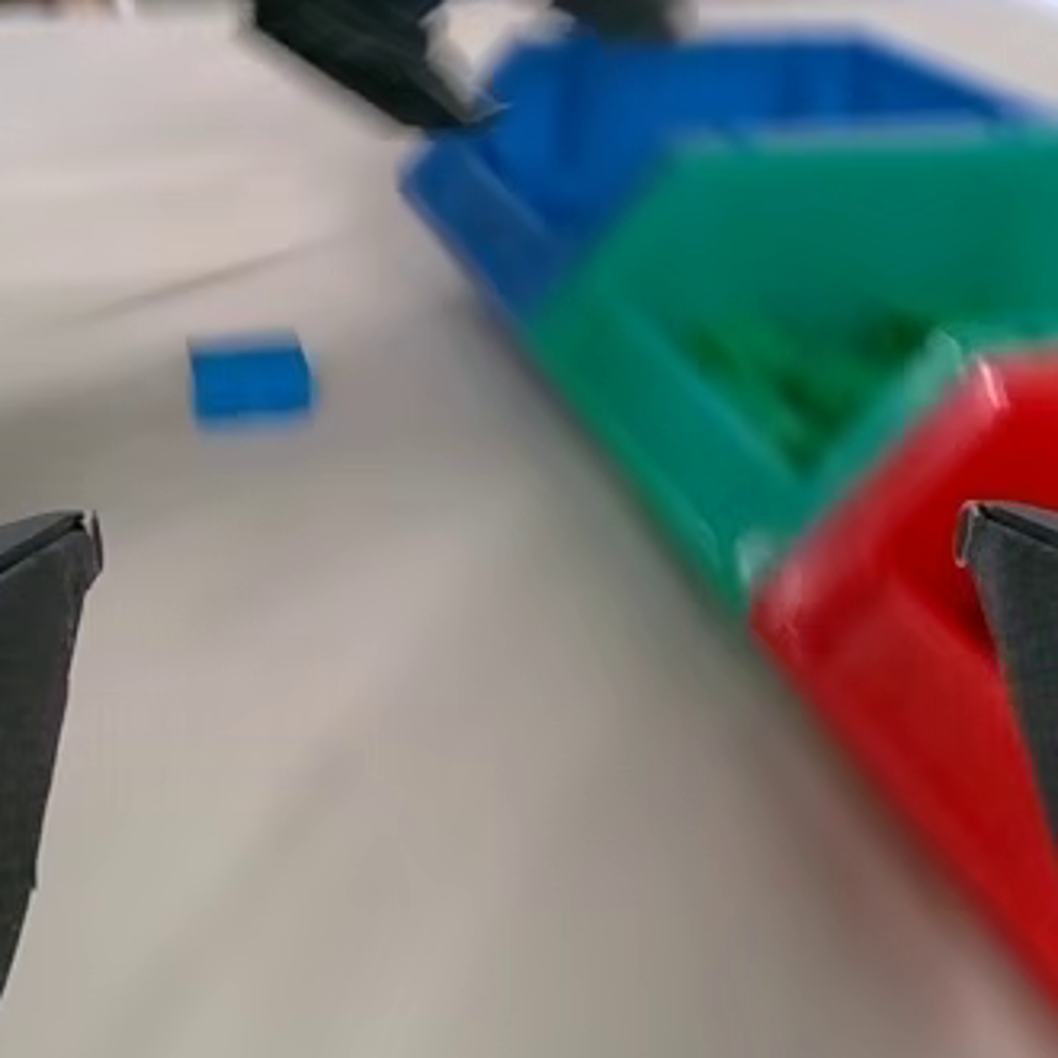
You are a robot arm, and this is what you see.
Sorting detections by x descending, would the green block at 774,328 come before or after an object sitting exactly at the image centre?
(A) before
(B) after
(A)
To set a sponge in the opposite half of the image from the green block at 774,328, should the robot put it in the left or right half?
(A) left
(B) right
(A)
